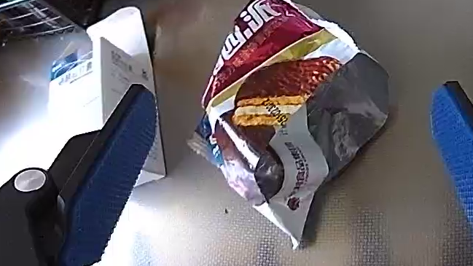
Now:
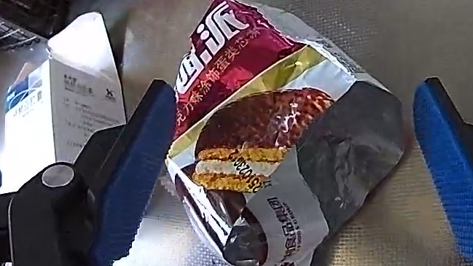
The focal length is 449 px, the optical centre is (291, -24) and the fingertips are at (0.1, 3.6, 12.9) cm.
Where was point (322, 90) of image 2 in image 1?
[334, 57]
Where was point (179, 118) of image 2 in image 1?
[222, 77]
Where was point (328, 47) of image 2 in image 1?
[339, 29]
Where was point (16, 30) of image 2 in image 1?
[53, 18]
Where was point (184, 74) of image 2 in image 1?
[229, 46]
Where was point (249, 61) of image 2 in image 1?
[280, 38]
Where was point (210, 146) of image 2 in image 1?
[247, 97]
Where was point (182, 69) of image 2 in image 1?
[228, 42]
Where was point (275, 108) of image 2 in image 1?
[298, 70]
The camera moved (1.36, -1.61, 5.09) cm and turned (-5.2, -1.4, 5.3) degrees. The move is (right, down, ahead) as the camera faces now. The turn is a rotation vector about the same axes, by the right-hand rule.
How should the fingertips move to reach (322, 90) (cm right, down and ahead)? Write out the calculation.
Same point in image 1: (334, 57)
Lens distortion: small
Without the rotation = (334, 57) rotated by (5.2, 1.4, -5.3) degrees = (350, 11)
Parallax in y = 11 - 90 = -79 px
Pixels from centre = 11 - (-24) = 35 px
Depth = (focal length * move down - pixels from centre * move ahead) / parallax = (449 * (-1.61) - 35 * 5.09) / (-79) = (-722.89 - 178.15) / (-79) = -901.04 / (-79) = 11.4 cm
Right of the camera = (x - centre x) * depth / focal length = (322 - 291) * 11.4 / 449 = 0.8 cm
Down from the camera = (y - centre y) * depth / focal length = (90 - (-24)) * 11.4 / 449 = 2.9 cm
Offset = (right, down, depth) - fingertips = (0.8, 2.9, 11.4) - (0.1, 3.6, 12.9) = (0.7, -0.7, -1.5) cm
Between the fingers? maybe
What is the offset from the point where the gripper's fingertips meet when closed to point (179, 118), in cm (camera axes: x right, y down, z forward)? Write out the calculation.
Same point in image 1: (222, 77)
Lens distortion: significant, but it mostly cancels in the depth
Without the rotation = (222, 77) rotated by (5.2, 1.4, -5.3) degrees = (242, 40)
Parallax in y = 40 - 118 = -78 px
Pixels from centre = 40 - (-24) = 64 px
Depth = (focal length * move down - pixels from centre * move ahead) / parallax = (449 * (-1.61) - 64 * 5.09) / (-78) = (-722.89 - 325.76) / (-78) = -1048.65 / (-78) = 13.4 cm
Right of the camera ≈ -3.6 cm
Down from the camera ≈ 4.5 cm
Offset = (right, down, depth) - fingertips = (-3.6, 4.5, 13.4) - (0.1, 3.6, 12.9) = (-3.7, 0.9, 0.5) cm
Between the fingers? maybe
